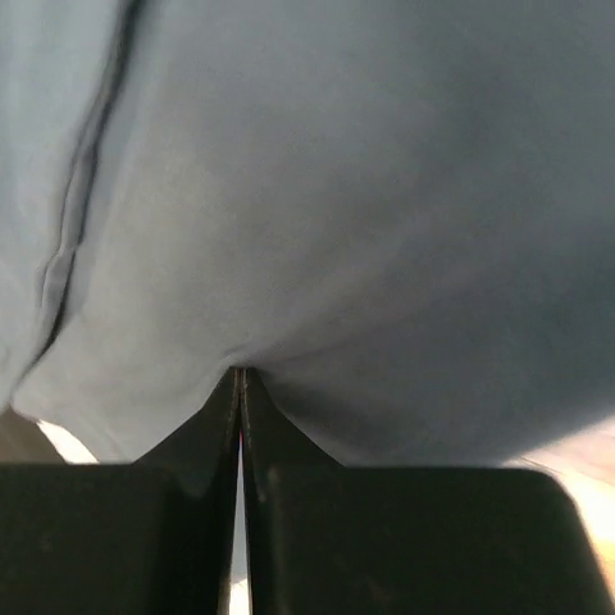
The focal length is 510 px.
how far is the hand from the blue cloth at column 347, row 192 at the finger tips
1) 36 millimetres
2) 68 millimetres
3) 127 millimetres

2

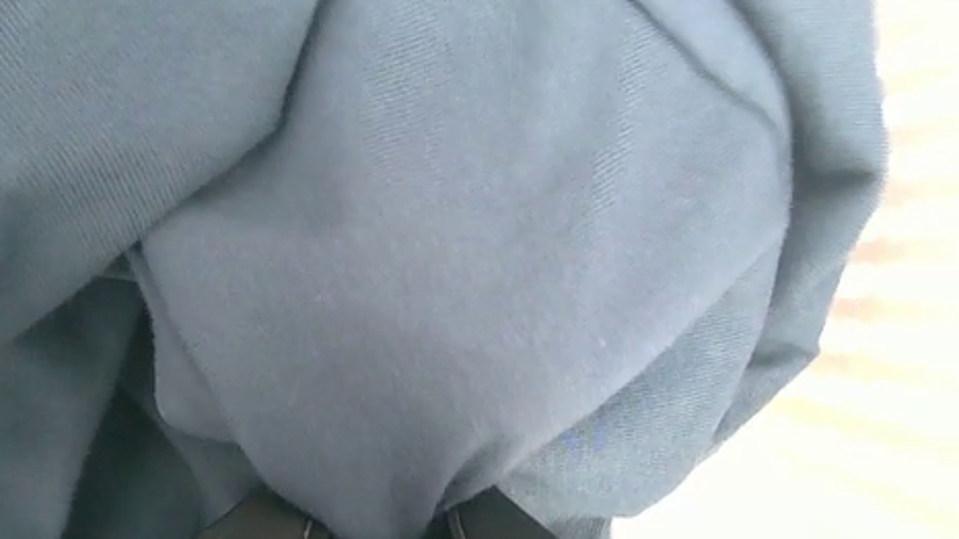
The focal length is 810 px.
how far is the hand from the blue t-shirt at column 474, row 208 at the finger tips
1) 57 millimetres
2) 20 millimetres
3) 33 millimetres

1

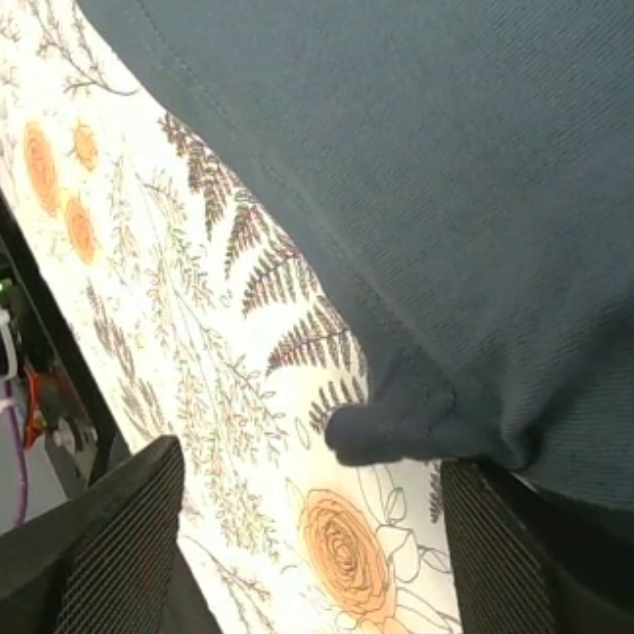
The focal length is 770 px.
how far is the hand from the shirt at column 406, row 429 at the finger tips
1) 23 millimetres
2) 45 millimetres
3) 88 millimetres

1

